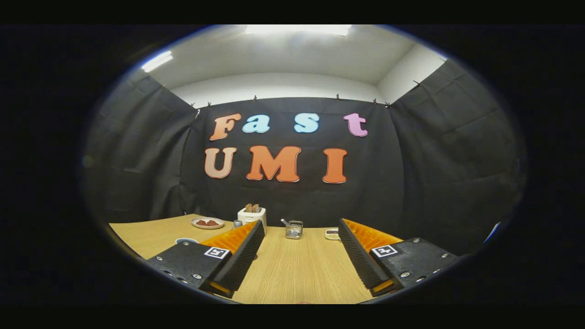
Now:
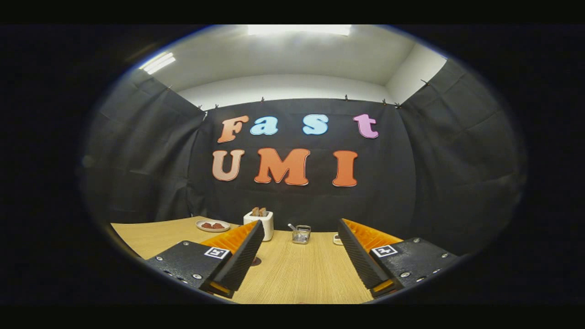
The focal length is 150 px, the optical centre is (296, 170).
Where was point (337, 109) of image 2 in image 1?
[328, 108]
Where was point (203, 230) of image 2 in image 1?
[198, 227]
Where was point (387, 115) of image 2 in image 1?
[377, 114]
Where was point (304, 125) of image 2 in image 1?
[295, 123]
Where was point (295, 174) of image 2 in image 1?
[287, 171]
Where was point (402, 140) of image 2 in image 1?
[391, 139]
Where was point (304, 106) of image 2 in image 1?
[295, 105]
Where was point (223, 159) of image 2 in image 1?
[215, 156]
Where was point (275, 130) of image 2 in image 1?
[267, 128]
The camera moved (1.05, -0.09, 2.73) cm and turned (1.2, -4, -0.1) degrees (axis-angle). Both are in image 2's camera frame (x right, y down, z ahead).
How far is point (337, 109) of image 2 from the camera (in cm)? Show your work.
Match in image 1: (328, 108)
Lens distortion: too large to triangulate
Estimated depth: about 104.8 cm
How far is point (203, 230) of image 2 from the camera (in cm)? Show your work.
Match in image 1: (198, 227)
Lens distortion: too large to triangulate
Estimated depth: about 65.8 cm
